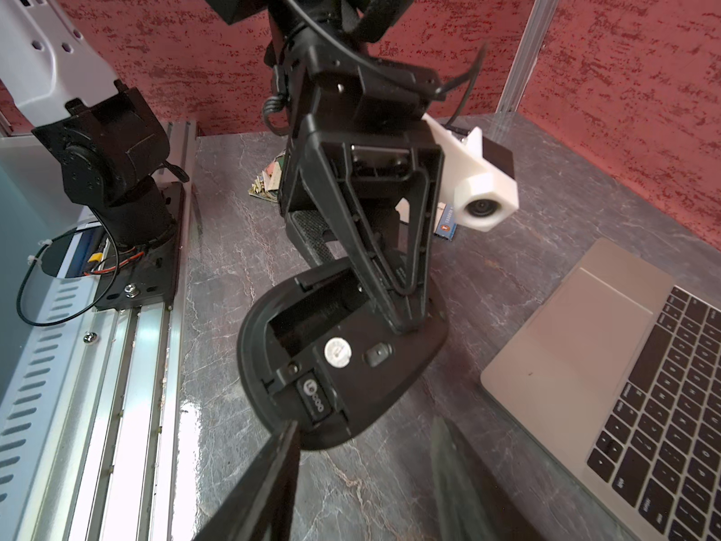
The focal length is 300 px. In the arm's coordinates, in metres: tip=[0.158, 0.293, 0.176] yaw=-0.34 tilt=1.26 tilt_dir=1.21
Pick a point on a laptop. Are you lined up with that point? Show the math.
Laptop: at (651, 387)
Spot straight below the gripper: (346, 525)
Gap right in the picture ≈ 0.276 m
Gap up in the picture ≈ 0.098 m
Picture right, in the arm's axes = (cos(yaw), sin(yaw)) = (cos(-0.34), sin(-0.34)) = (0.943, -0.333)
Picture up, in the arm's axes = (-sin(yaw), cos(yaw)) = (0.333, 0.943)
Move = gap right × picture right + gap up × picture up = 0.276 × (0.943, -0.333) + 0.098 × (0.333, 0.943) = (0.293, 0.001) m
Goal = tip + move = (0.158, 0.293) + (0.293, 0.001) = (0.451, 0.294) m
Length of the move = √(0.293² + 0.001²) = 0.293 m
Lined up (within 0.02 m)? 0.293 ≥ 0.02, so no
